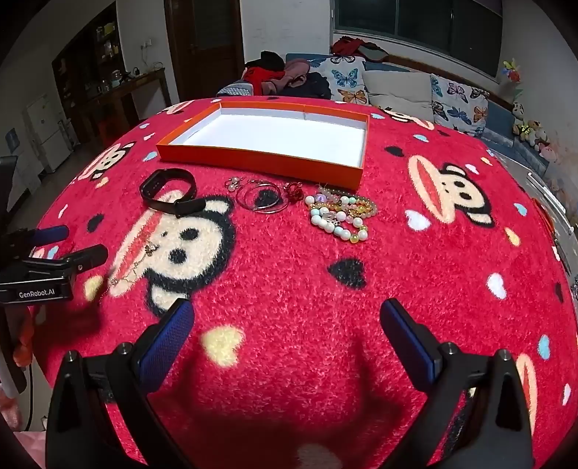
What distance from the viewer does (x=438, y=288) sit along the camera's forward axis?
153 mm

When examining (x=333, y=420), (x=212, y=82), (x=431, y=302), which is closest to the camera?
(x=333, y=420)

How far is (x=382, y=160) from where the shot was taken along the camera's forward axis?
281mm

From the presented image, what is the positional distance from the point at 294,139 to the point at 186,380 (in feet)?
1.021

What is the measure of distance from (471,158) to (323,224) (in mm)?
353

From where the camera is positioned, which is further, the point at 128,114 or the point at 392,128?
the point at 128,114

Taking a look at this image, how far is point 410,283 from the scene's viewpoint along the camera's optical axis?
0.525ft

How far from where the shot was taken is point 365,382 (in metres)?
0.113

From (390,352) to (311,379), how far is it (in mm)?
55

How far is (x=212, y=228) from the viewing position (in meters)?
0.201

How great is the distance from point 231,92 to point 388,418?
1.441 metres

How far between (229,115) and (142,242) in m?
0.316

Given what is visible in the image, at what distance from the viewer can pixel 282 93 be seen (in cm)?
125.1

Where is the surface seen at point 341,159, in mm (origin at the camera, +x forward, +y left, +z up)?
(268, -66, 94)

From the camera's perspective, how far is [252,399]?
0.355ft

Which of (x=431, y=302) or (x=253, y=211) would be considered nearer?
(x=431, y=302)

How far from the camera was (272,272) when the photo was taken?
16.9cm

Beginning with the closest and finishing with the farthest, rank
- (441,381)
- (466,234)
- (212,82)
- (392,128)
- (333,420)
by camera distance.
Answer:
(441,381)
(333,420)
(466,234)
(392,128)
(212,82)

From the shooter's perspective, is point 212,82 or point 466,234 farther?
point 212,82

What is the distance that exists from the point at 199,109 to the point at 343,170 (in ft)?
1.457

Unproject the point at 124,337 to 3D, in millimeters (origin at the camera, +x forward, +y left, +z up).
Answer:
(128, 129, -80)

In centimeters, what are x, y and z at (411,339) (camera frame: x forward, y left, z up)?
(7.5, -5.0, -4.3)

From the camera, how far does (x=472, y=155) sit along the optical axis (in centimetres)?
31.3
